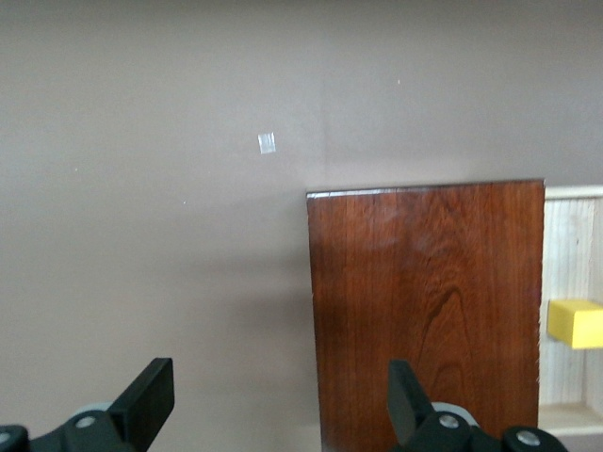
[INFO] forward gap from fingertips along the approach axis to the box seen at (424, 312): 23.7 cm.
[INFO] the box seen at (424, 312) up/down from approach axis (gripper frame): 5.0 cm down.
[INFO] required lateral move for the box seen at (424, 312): Right.
